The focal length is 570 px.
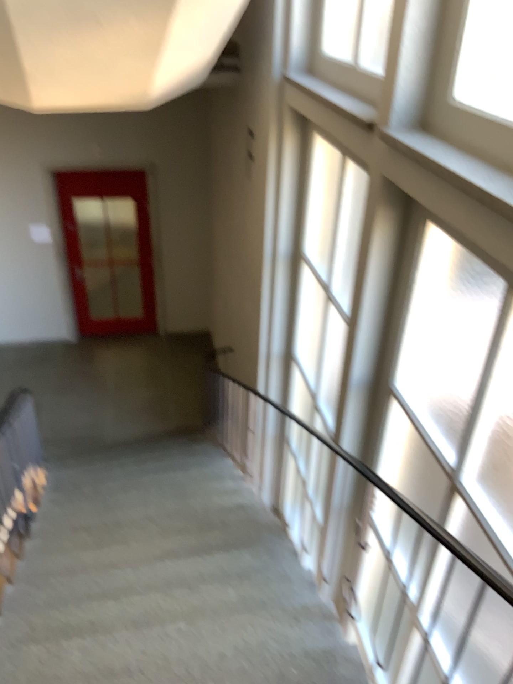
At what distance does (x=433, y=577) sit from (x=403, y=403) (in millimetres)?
771

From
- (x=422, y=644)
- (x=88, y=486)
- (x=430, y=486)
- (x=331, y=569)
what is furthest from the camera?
(x=88, y=486)

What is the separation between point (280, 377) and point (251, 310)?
63 cm

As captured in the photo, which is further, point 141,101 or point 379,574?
point 141,101

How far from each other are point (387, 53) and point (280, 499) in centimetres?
267

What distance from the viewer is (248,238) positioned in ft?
15.9

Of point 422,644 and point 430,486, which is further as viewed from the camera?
point 430,486

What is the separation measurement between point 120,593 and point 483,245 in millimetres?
2453

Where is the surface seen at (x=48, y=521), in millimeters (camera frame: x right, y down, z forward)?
(-1438, 1294, 3986)

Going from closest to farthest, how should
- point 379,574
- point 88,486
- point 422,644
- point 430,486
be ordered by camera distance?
point 422,644
point 430,486
point 379,574
point 88,486

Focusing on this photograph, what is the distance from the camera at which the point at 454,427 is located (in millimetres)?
2393

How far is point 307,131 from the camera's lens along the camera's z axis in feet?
12.4

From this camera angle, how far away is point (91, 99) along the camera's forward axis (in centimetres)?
383

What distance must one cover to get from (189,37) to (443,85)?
1668 mm

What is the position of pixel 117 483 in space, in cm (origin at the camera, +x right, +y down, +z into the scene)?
(-112, 121, 467)

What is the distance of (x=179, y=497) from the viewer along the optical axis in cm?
429

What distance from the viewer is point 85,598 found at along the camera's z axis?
2.95 metres

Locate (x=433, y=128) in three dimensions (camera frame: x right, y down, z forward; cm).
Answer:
(68, -80, 221)

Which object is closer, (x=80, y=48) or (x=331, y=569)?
(x=80, y=48)

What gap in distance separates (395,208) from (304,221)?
167 centimetres

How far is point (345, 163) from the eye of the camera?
323cm

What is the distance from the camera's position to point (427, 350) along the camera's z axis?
266cm

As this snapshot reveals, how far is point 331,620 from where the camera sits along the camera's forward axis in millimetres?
2590
